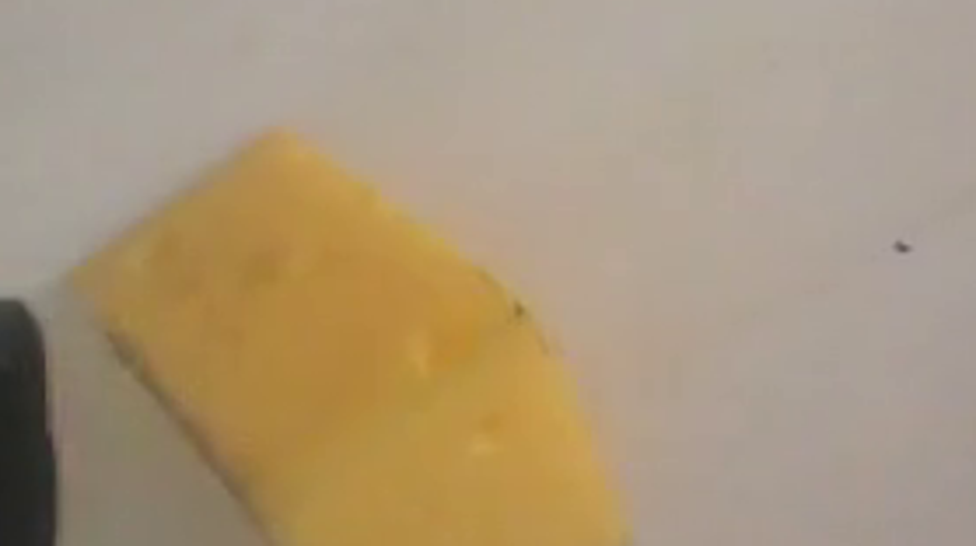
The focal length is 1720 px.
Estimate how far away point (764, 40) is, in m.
0.24
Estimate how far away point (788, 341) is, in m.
0.22
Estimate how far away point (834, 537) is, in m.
0.21
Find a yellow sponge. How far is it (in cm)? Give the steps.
Pixel: (369, 386)
Edges: (246, 493), (498, 287)
Apparent span = sqrt((498 - 246)^2 + (493 - 287)^2) = 325 px
Actual span ≈ 3.3 cm
Depth = focal length * actual span / apparent span = 1720 * 3.3 / 325 = 17.5 cm
